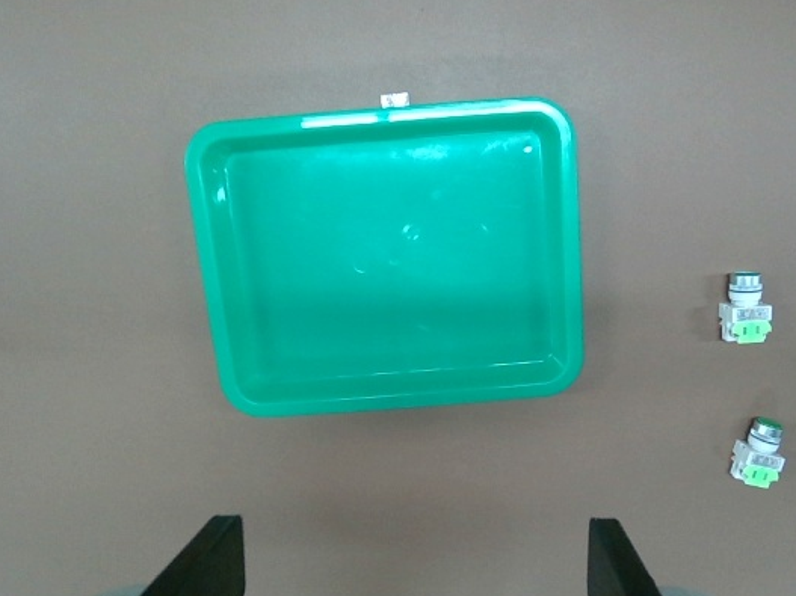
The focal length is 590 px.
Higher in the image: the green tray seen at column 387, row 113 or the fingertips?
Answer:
the green tray seen at column 387, row 113
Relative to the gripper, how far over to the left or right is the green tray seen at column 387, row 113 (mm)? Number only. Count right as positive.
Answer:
-46
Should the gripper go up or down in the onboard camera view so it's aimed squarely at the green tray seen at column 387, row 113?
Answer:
up
